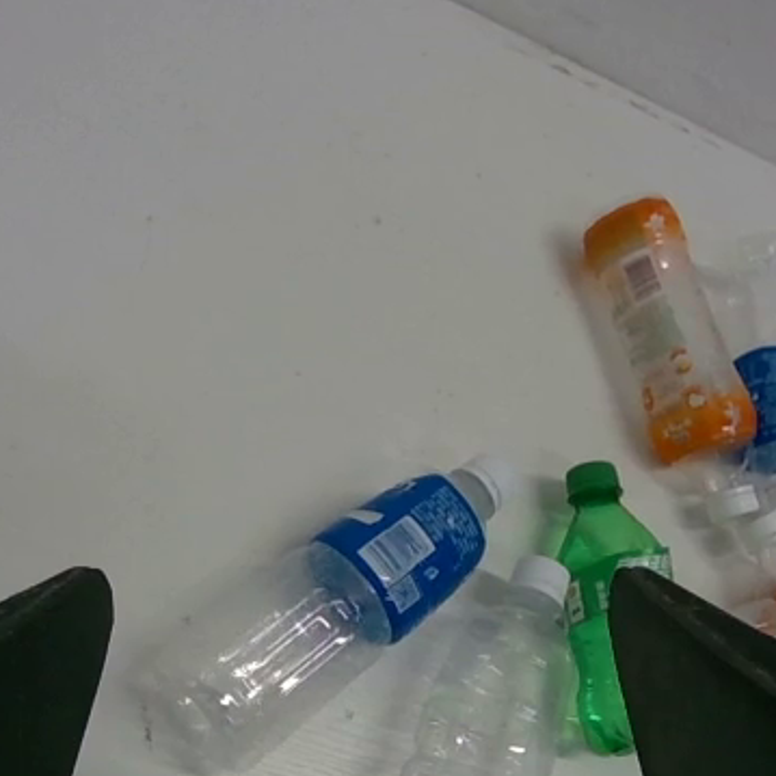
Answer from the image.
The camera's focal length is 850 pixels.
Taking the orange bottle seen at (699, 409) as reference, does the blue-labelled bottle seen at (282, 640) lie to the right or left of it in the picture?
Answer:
left
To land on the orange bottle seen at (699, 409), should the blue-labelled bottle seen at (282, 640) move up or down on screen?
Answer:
up
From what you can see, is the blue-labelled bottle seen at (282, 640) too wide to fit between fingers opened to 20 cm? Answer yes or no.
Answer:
no
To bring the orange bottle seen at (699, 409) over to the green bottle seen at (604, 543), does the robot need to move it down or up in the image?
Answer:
down
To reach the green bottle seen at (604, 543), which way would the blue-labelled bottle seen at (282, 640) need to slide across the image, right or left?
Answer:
right
